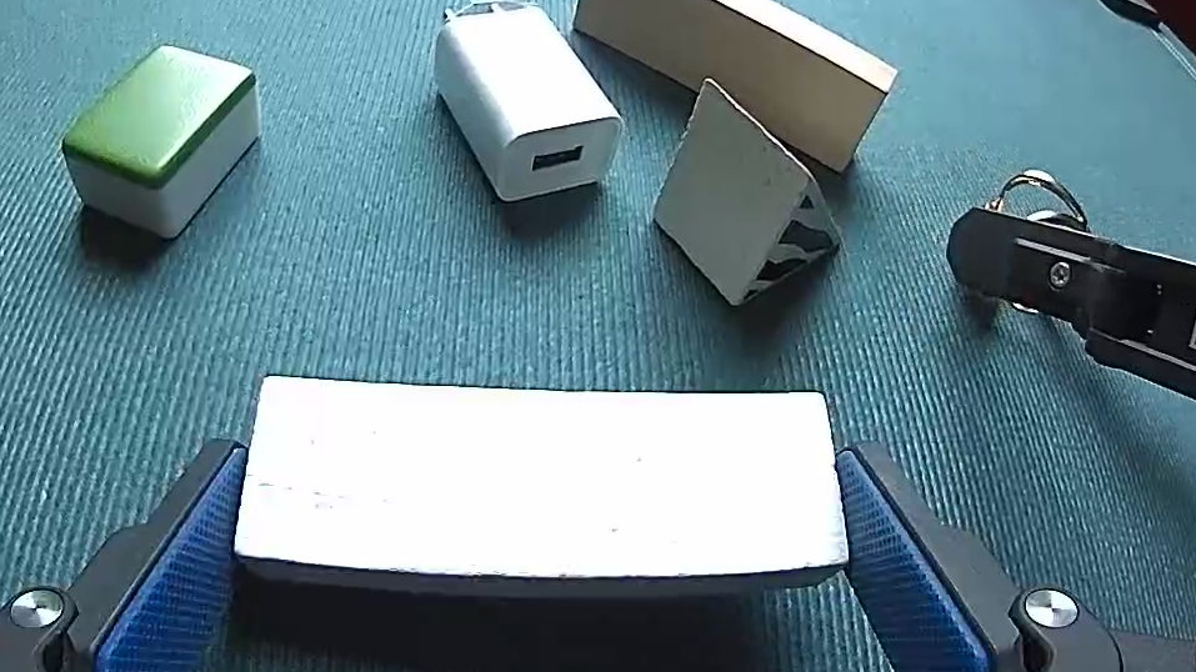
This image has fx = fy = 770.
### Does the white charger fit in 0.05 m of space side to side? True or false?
true

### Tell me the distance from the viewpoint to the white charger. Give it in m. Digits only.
0.160

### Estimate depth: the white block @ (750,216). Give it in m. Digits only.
0.147

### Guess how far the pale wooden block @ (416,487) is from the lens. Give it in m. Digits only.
0.103

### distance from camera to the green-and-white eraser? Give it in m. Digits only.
0.141

